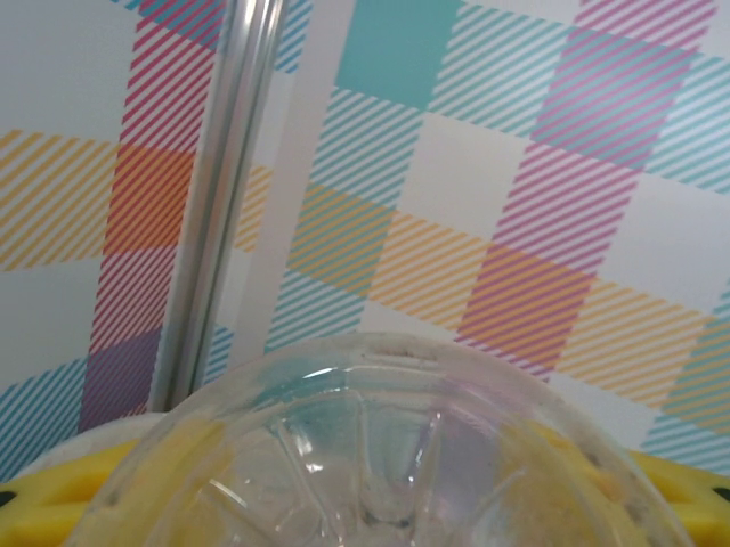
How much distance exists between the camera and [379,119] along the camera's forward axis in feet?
1.281

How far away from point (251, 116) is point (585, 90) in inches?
11.11

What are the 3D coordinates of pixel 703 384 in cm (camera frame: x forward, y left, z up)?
(35.1, -27.3, -8.7)

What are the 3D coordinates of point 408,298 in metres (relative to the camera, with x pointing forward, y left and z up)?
(0.411, -0.046, -0.021)

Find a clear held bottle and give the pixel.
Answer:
(376, 457)

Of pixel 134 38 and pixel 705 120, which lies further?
pixel 705 120

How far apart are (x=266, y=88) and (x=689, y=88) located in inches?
13.37

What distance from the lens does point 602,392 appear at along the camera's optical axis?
1.231 ft

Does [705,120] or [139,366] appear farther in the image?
[139,366]

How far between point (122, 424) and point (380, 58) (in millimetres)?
370

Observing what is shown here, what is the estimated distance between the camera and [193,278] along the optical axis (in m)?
0.441

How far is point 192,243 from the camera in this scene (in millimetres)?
430

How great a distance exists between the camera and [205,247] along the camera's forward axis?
43.2 cm

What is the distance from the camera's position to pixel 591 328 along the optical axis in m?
0.369

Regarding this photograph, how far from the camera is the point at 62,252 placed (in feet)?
1.008

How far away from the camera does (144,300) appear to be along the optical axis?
409mm

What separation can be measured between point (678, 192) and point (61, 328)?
474mm

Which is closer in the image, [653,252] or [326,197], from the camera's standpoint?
[653,252]
